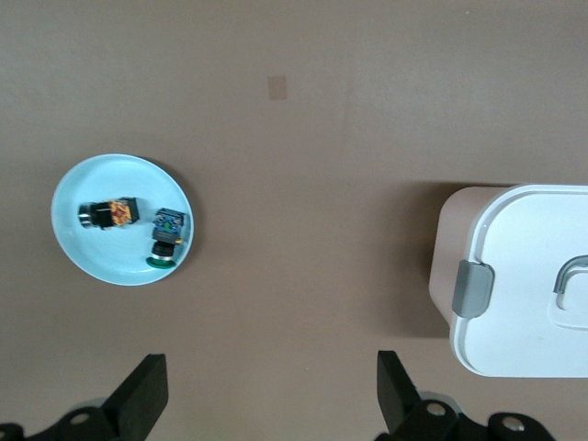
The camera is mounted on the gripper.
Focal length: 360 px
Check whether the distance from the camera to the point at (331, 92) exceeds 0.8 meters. No
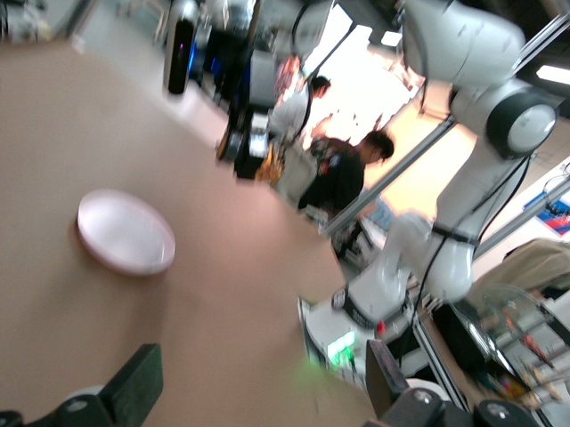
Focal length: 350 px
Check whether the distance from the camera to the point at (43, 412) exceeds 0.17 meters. Yes
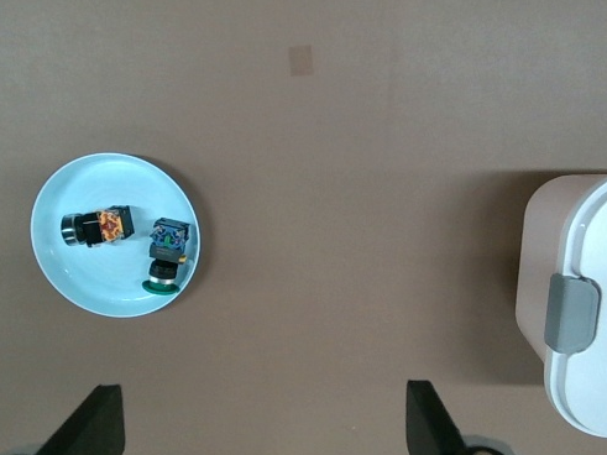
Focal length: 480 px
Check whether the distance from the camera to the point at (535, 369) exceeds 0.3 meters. Yes
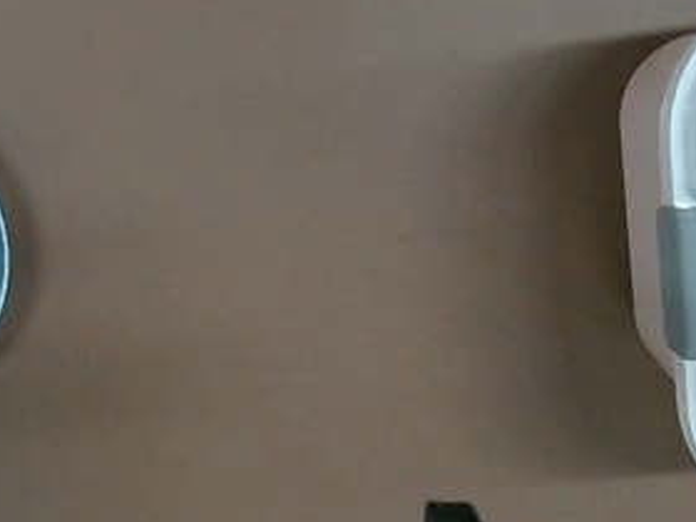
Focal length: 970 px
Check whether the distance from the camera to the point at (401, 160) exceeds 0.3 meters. Yes
